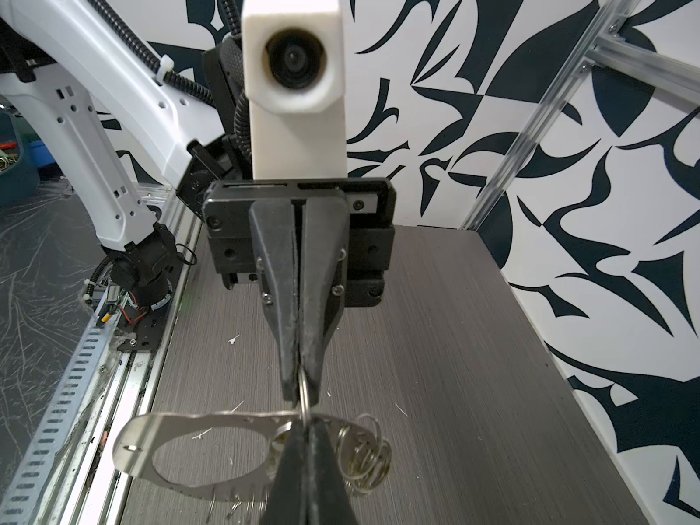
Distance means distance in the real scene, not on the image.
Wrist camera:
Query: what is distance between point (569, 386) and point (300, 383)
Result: Approximately 680 millimetres
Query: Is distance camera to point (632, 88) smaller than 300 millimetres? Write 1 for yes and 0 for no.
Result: 0
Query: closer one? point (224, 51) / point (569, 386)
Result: Point (224, 51)
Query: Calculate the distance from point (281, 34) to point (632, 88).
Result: Approximately 710 millimetres
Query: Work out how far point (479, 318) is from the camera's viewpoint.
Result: Approximately 651 millimetres
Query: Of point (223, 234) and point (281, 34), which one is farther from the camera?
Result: Point (223, 234)
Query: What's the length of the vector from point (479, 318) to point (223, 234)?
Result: Approximately 616 millimetres
